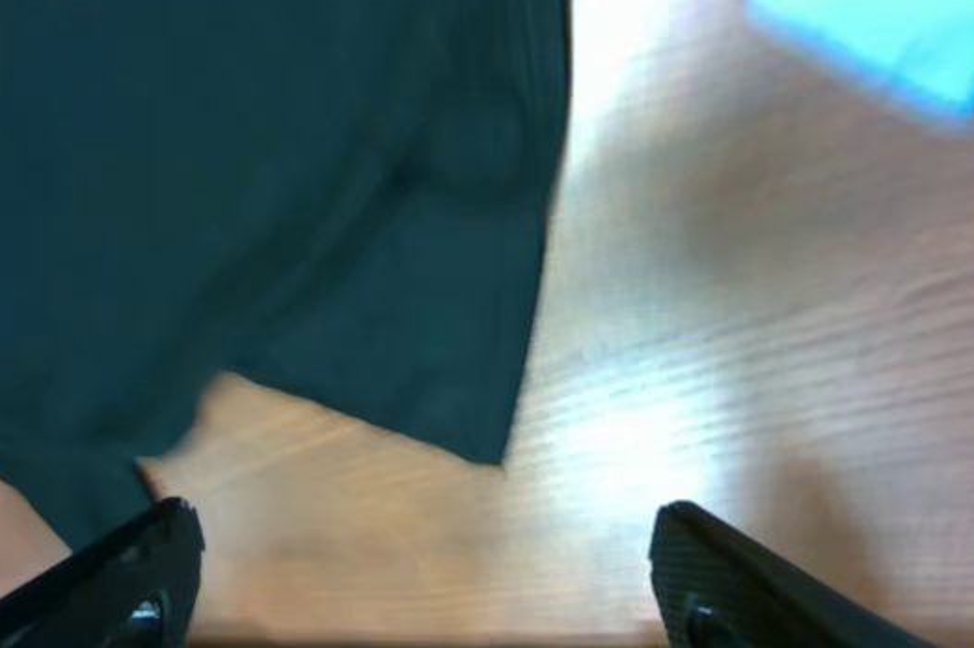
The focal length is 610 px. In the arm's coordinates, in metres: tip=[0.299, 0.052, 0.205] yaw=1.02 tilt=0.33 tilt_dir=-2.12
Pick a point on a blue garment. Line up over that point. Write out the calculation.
Blue garment: at (924, 34)
Spot straight below the gripper: (575, 205)
Offset right in the image ≈ 0.113 m
Offset up in the image ≈ 0.072 m
Image right, in the arm's axes = (cos(yaw), sin(yaw)) = (cos(1.02), sin(1.02)) = (0.523, 0.852)
Image up, in the arm's axes = (-sin(yaw), cos(yaw)) = (-0.852, 0.523)
Move = offset right × image right + offset up × image up = 0.113 × (0.523, 0.852) + 0.072 × (-0.852, 0.523) = (-0.002, 0.134) m
New position = tip + move = (0.299, 0.052) + (-0.002, 0.134) = (0.297, 0.186) m
Length of the move = √((-0.002)² + 0.134²) = 0.134 m
Lined up before the move (within 0.02 m)? 0.134 ≥ 0.02, so no
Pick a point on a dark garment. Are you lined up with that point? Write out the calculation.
Dark garment: at (200, 175)
Spot straight below the gripper: (575, 205)
Offset right in the image ≈ -0.206 m
Offset up in the image ≈ -0.002 m
Image right, in the arm's axes = (cos(yaw), sin(yaw)) = (cos(1.02), sin(1.02)) = (0.523, 0.852)
Image up, in the arm's axes = (-sin(yaw), cos(yaw)) = (-0.852, 0.523)
Move = offset right × image right + offset up × image up = -0.206 × (0.523, 0.852) + (-0.002) × (-0.852, 0.523) = (-0.106, -0.177) m
New position = tip + move = (0.299, 0.052) + (-0.106, -0.177) = (0.193, -0.125) m
Length of the move = √((-0.106)² + (-0.177)²) = 0.206 m
Lined up (within 0.02 m)? 0.206 ≥ 0.02, so no
